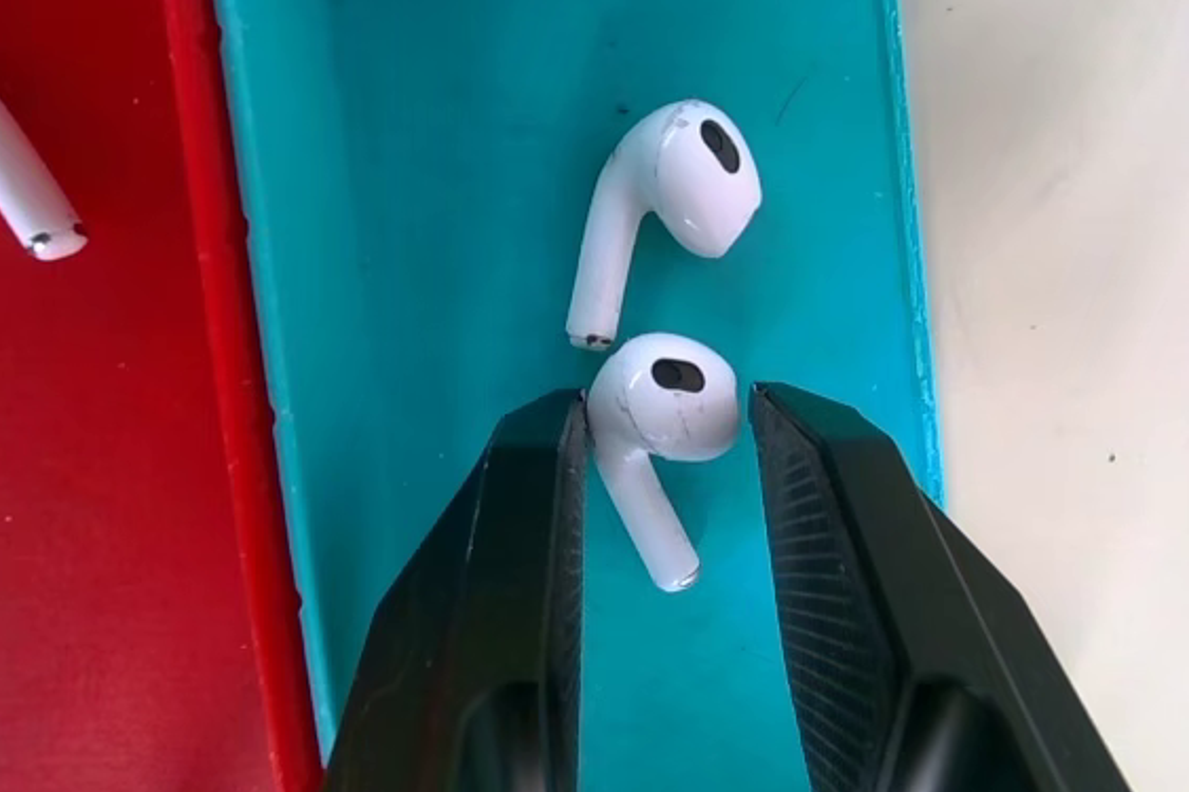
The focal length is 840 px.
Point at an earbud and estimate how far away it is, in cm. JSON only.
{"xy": [666, 393], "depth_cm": 9.7}
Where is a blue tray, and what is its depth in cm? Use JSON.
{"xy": [455, 17], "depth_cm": 11.4}
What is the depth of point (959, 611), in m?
0.06
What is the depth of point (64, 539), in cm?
11.9
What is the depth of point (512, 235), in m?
0.12
